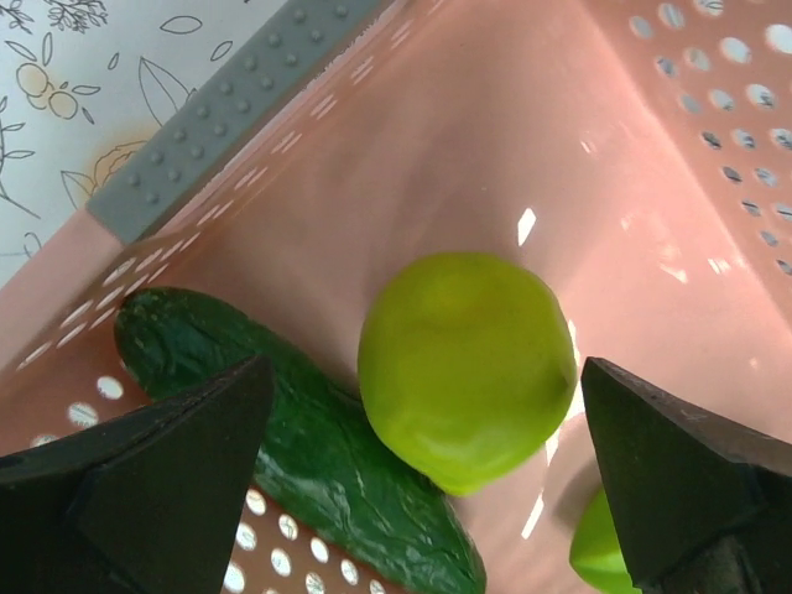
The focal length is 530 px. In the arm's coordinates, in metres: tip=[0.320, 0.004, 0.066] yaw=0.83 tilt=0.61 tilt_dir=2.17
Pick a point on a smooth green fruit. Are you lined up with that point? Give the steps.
Smooth green fruit: at (464, 352)
Where the gripper would land if lowered straight down: (425, 369)
Error right in the picture ~ 0.010 m
Error up in the picture ~ 0.005 m
Picture right, in the arm's axes = (cos(yaw), sin(yaw)) = (cos(0.83), sin(0.83)) = (0.675, 0.738)
Picture up, in the arm's axes = (-sin(yaw), cos(yaw)) = (-0.738, 0.675)
Move = error right * picture right + error up * picture up = 0.010 * (0.675, 0.738) + 0.005 * (-0.738, 0.675) = (0.003, 0.011) m
Target = tip + move = (0.320, 0.004) + (0.003, 0.011) = (0.323, 0.015) m
Length of the move = sqrt(0.003**2 + 0.011**2) = 0.011 m
Lined up (within 0.02 m)? 0.011 < 0.02, so yes
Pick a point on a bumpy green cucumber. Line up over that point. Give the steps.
Bumpy green cucumber: at (331, 473)
Where the gripper would land if lowered straight down: (425, 369)
Error right in the picture ~ -0.029 m
Error up in the picture ~ -0.043 m
Picture right, in the arm's axes = (cos(yaw), sin(yaw)) = (cos(0.83), sin(0.83)) = (0.675, 0.738)
Picture up, in the arm's axes = (-sin(yaw), cos(yaw)) = (-0.738, 0.675)
Move = error right * picture right + error up * picture up = -0.029 * (0.675, 0.738) + (-0.043) * (-0.738, 0.675) = (0.012, -0.050) m
Target = tip + move = (0.320, 0.004) + (0.012, -0.050) = (0.332, -0.046) m
Length of the move = sqrt(0.012**2 + (-0.050)**2) = 0.051 m
Lined up already (within 0.02 m)? 0.051 >= 0.02, so no
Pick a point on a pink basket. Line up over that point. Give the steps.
Pink basket: at (655, 147)
Where the gripper would land if lowered straight down: (425, 369)
Error right in the picture ~ 0.095 m
Error up in the picture ~ 0.059 m
Picture right, in the arm's axes = (cos(yaw), sin(yaw)) = (cos(0.83), sin(0.83)) = (0.675, 0.738)
Picture up, in the arm's axes = (-sin(yaw), cos(yaw)) = (-0.738, 0.675)
Move = error right * picture right + error up * picture up = 0.095 * (0.675, 0.738) + 0.059 * (-0.738, 0.675) = (0.021, 0.110) m
Target = tip + move = (0.320, 0.004) + (0.021, 0.110) = (0.341, 0.114) m
Length of the move = sqrt(0.021**2 + 0.110**2) = 0.112 m
Lined up already (within 0.02 m)? 0.112 >= 0.02, so no
